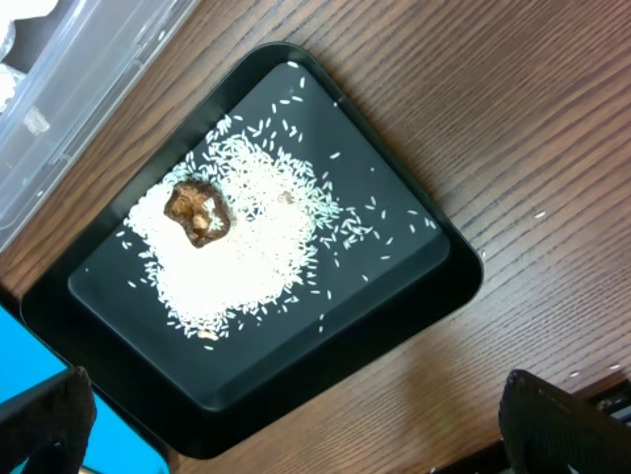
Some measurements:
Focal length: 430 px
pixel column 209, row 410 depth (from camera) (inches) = 14.1
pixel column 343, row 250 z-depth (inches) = 11.5
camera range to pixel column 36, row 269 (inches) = 12.7
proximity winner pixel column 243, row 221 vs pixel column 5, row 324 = pixel column 243, row 221
